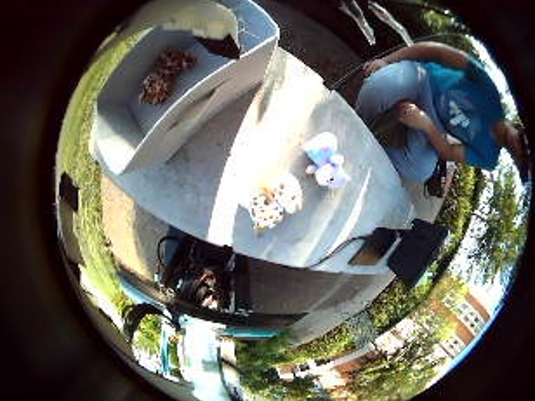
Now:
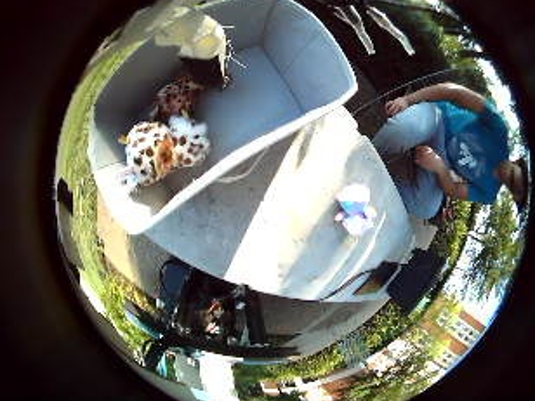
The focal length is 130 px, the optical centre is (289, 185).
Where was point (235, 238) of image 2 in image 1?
[209, 195]
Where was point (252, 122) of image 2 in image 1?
hidden
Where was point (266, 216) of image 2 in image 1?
[235, 170]
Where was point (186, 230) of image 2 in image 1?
[170, 191]
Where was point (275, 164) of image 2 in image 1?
[237, 121]
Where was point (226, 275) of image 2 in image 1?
[208, 236]
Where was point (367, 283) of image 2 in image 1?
[362, 252]
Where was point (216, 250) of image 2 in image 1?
[195, 209]
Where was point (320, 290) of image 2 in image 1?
[307, 256]
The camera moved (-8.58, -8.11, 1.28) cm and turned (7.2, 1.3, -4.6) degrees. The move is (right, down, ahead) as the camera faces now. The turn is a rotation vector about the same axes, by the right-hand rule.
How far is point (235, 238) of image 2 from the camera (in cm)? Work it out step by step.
In image 1: (209, 195)
Lens distortion: too large to triangulate
Estimated depth ≈ 28.6 cm
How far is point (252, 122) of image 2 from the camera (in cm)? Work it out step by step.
In image 1: hidden, so can't triangulate
Estimated depth ≈ 23.6 cm
